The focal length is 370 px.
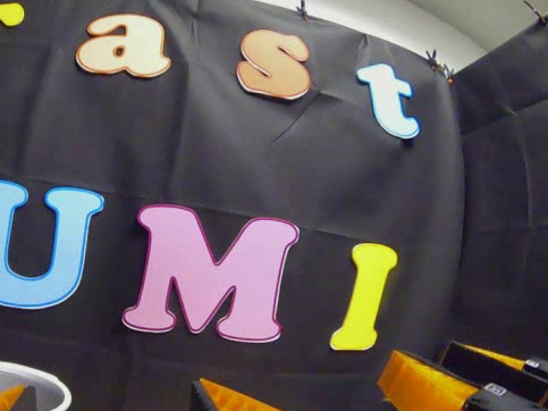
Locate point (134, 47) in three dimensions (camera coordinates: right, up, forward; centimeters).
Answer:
(-30.7, 46.5, 79.7)

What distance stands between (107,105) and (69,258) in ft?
1.354

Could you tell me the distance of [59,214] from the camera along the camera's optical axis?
663 mm

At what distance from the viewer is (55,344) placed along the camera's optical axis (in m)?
0.625

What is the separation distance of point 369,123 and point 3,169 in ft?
3.143

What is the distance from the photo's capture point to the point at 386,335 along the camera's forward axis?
933 mm

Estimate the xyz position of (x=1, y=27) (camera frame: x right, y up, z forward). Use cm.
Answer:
(-65.6, 59.3, 67.7)

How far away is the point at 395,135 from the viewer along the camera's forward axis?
1.030 metres

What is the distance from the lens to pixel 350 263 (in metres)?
0.905

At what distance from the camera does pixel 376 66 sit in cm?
105.4

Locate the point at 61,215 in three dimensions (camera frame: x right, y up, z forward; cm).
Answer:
(-44.1, -1.9, 66.5)

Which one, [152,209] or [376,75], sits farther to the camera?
[376,75]

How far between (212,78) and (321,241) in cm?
51.0

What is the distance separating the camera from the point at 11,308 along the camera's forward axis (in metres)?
0.600

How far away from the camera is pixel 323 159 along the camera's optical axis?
918mm

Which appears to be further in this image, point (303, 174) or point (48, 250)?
point (303, 174)

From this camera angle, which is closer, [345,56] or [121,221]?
[121,221]

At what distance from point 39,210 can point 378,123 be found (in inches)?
36.62

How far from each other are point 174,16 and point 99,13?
0.664 ft

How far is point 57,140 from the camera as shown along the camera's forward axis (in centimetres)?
69.4

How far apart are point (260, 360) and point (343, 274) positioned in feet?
1.006
